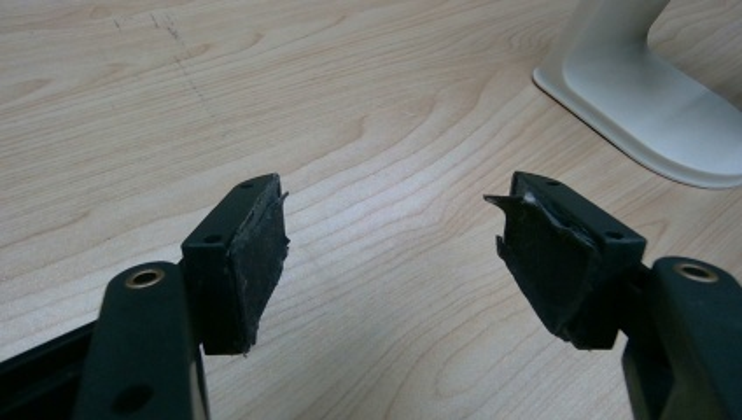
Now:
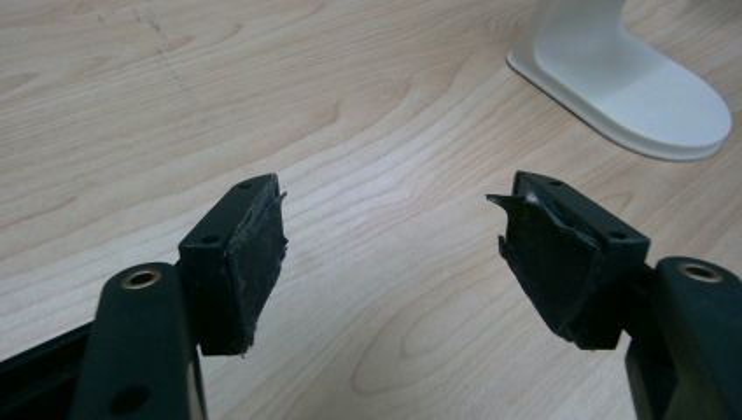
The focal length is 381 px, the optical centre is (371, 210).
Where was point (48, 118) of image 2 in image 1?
[61, 126]
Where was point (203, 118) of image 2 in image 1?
[223, 130]
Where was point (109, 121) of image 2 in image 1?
[125, 131]
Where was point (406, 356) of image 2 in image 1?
[441, 395]
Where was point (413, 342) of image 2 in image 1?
[448, 380]
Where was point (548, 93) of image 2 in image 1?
[576, 114]
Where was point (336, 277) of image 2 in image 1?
[365, 306]
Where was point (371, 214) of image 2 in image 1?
[400, 238]
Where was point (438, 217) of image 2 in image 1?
[469, 243]
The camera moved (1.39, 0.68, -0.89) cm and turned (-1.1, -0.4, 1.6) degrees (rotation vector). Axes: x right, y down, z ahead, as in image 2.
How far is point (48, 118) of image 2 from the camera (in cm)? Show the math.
Match in image 1: (61, 126)
Lens distortion: small
With the camera's turn undone = (61, 126) rotated by (1.1, 0.4, -1.6) degrees = (62, 127)
Parallax in x = 62 − 48 = 14 px
Pixels from centre = 62 − 371 = -309 px
Depth = (focal length × move right − pixels from centre × move ahead) ÷ parallax = (381 × 1.39 − (-309) × (-0.89)) ÷ 14 = (529.59 − 275.01) ÷ 14 = 254.58 ÷ 14 = 18.2 cm
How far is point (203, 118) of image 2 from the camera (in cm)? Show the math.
Match in image 1: (223, 130)
Lens distortion: small
With the camera's turn undone = (223, 130) rotated by (1.1, 0.4, -1.6) degrees = (223, 127)
Parallax in x = 223 − 203 = 20 px
Pixels from centre = 223 − 371 = -148 px
Depth = (focal length × move right − pixels from centre × move ahead) ÷ parallax = (381 × 1.39 − (-148) × (-0.89)) ÷ 20 = (529.59 − 131.72) ÷ 20 = 397.87 ÷ 20 = 19.9 cm
